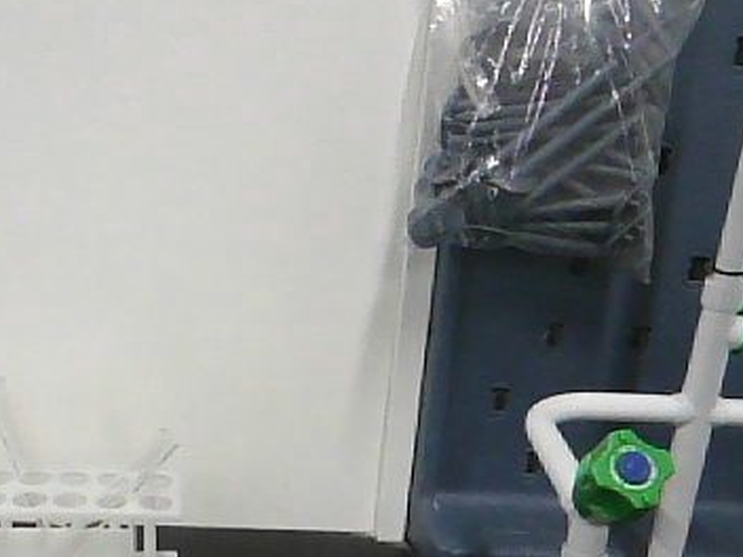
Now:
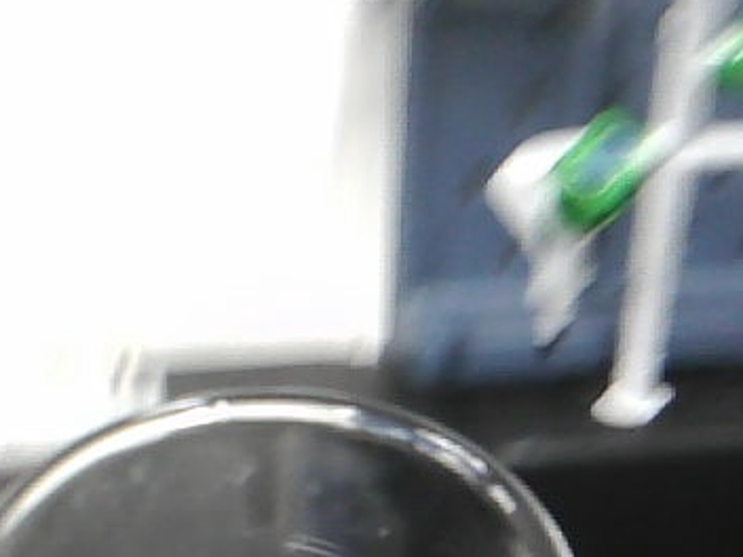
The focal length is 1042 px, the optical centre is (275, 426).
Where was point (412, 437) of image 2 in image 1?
moved
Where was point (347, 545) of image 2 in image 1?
out of view
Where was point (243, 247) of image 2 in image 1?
[278, 423]
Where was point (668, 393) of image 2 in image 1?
out of view
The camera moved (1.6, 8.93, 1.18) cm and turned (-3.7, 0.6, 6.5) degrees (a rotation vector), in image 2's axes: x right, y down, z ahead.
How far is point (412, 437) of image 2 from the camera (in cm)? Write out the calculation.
In image 1: it moved, so can't triangulate
Estimated depth: about 12.1 cm
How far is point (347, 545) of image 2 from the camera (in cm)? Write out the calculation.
In image 1: out of view, so can't triangulate
Estimated depth: about 12.6 cm
